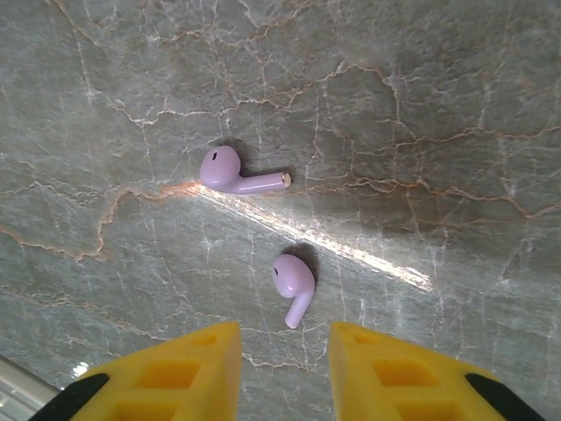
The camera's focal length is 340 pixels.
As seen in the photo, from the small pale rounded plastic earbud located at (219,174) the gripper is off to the right.
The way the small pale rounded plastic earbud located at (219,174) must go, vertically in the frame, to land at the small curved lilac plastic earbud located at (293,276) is down.
